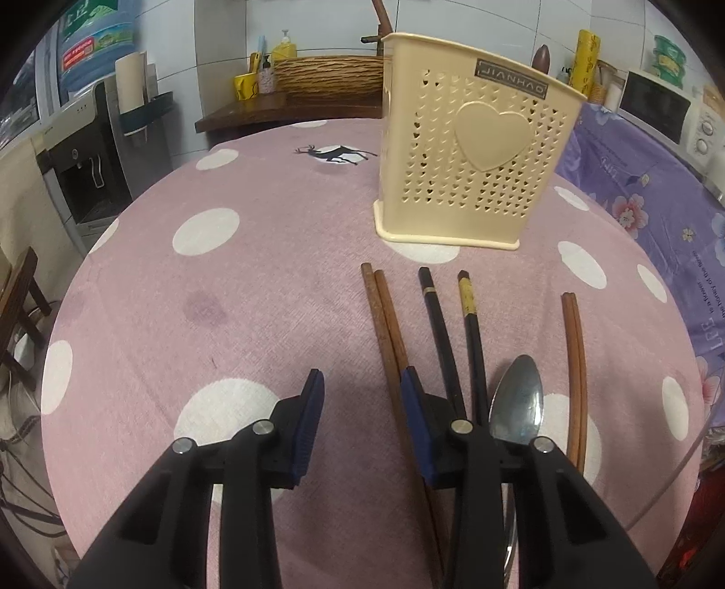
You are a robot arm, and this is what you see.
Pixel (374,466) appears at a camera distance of 114 millimetres.
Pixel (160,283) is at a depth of 176 millimetres.
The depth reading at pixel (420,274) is 187 millimetres.
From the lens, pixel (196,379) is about 133 millimetres away.
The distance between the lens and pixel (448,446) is 69 millimetres.
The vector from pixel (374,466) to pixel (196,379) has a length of 107 millimetres.
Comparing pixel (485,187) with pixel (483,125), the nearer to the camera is pixel (483,125).
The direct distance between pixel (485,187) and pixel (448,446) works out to 176 millimetres.
